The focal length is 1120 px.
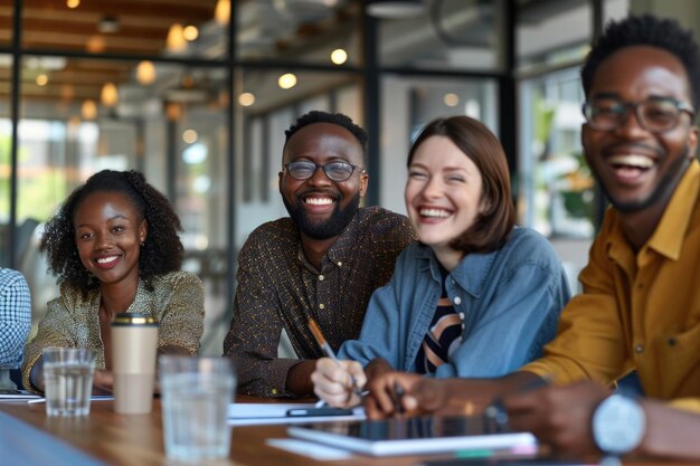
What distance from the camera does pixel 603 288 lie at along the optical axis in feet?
6.53

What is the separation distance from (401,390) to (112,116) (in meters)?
5.44

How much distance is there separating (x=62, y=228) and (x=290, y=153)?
769 mm

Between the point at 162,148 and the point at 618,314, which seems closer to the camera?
the point at 618,314

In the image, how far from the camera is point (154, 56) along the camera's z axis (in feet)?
22.5

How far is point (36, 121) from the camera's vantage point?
668 cm

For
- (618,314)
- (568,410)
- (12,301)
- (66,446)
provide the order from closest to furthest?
(568,410)
(66,446)
(618,314)
(12,301)

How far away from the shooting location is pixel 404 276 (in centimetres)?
240

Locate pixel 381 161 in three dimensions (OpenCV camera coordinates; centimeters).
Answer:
(21, -46, 724)

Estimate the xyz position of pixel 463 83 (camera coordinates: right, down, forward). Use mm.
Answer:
(765, -1010, 7578)

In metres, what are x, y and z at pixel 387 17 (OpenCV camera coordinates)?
(0.24, -1.39, 7.23)

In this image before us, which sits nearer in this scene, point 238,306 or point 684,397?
point 684,397

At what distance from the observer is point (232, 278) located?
7.01 m

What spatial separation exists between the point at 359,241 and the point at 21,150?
4.29m

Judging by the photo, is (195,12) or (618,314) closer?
(618,314)

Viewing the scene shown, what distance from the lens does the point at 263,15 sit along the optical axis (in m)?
7.06

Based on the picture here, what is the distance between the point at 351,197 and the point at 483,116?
4916 millimetres

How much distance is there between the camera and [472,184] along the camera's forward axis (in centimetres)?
220

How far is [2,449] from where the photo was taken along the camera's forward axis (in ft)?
6.64

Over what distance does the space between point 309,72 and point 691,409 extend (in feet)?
19.3

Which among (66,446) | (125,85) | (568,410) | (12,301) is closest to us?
(568,410)

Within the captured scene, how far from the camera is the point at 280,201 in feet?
22.8

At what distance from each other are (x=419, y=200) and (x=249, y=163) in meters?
4.86
